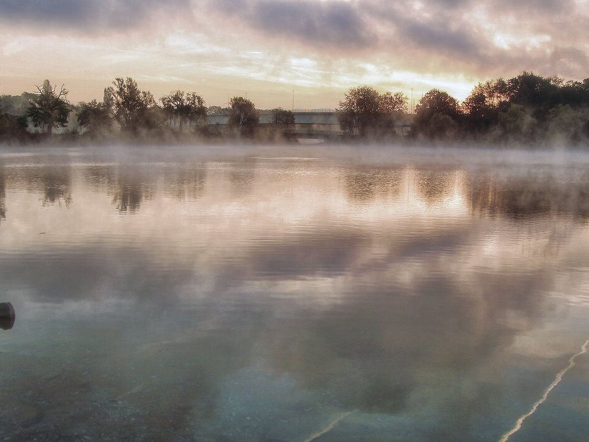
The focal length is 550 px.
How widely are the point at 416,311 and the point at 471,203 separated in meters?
16.4

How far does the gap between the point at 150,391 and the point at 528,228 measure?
15.3 m

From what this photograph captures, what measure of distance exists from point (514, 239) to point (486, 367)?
9.96 metres

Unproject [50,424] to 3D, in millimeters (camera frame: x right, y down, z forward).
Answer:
(-2622, 2185, 5878)

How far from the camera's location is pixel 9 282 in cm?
1104

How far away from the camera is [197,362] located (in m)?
7.47

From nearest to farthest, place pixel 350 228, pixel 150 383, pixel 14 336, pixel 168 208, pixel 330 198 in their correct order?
pixel 150 383, pixel 14 336, pixel 350 228, pixel 168 208, pixel 330 198

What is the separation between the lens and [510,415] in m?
6.41

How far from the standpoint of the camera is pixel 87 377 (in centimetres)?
694

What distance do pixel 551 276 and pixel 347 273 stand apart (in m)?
4.51

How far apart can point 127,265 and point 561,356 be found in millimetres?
8925

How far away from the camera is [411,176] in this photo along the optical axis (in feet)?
131

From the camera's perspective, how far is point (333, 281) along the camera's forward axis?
37.6 feet

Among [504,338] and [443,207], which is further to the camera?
[443,207]

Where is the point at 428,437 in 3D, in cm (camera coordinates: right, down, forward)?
(146, 235, 597)

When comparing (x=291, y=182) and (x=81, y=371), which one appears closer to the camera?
(x=81, y=371)

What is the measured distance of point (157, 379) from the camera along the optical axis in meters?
6.96

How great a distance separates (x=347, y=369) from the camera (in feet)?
24.4

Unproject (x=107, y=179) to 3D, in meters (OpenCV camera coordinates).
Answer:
(-11.67, -2.61, 34.16)

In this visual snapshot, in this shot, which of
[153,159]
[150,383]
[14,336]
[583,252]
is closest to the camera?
[150,383]

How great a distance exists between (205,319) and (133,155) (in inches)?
2646

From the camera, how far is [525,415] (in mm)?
6413

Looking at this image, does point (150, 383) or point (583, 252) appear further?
point (583, 252)
